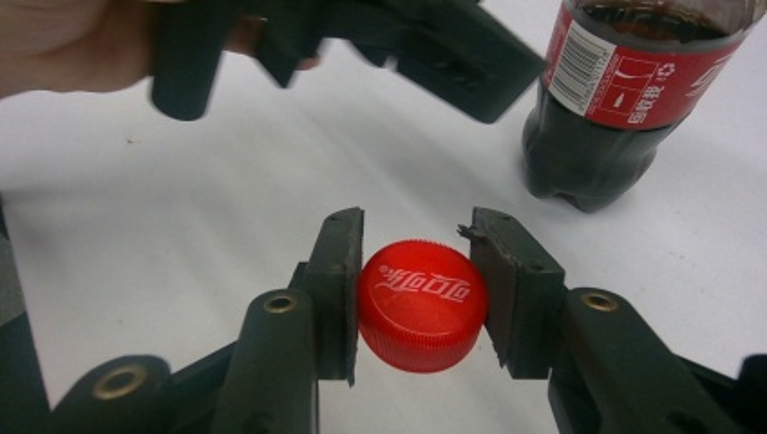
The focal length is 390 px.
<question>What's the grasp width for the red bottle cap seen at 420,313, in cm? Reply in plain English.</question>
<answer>The physical width of the red bottle cap seen at 420,313 comes out to 2.5 centimeters.</answer>
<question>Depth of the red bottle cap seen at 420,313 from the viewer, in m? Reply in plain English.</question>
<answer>The depth of the red bottle cap seen at 420,313 is 0.072 meters.</answer>
